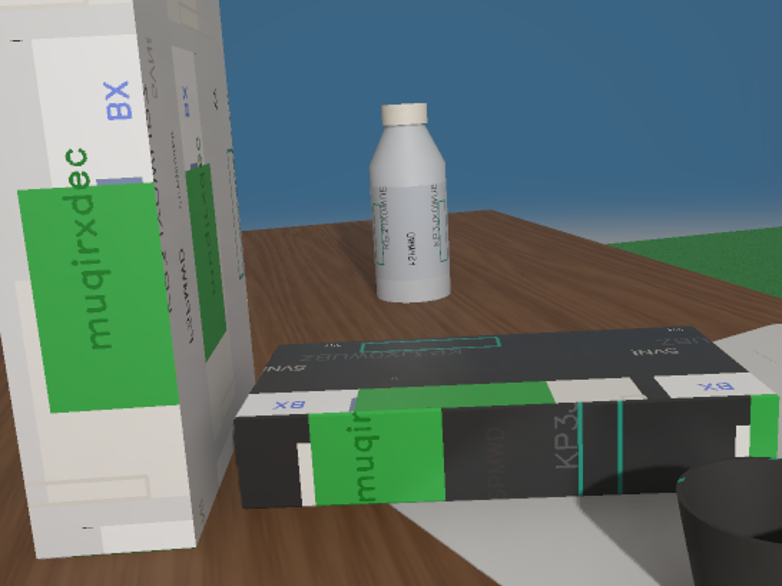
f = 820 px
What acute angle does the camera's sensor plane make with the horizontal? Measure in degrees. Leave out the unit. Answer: 77
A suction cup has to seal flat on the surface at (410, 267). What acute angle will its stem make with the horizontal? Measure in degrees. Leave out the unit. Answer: 0
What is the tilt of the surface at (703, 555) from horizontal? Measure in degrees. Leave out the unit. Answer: 79
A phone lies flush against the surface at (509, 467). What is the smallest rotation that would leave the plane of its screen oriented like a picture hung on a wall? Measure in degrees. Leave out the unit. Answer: 0
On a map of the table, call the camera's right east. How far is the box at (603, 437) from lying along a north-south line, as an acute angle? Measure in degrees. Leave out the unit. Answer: 87
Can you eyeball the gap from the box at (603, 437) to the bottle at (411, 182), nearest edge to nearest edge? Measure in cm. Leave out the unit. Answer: 19.9
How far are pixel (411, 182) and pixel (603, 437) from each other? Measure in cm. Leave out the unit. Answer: 29.5
